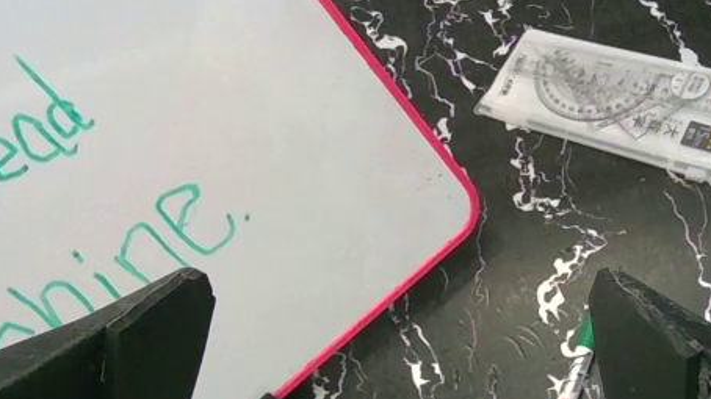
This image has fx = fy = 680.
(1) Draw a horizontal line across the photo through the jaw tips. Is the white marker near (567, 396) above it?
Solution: no
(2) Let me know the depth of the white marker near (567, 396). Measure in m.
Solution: 0.372
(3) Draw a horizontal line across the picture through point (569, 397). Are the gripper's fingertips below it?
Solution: no
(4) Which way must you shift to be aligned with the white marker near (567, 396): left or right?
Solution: right
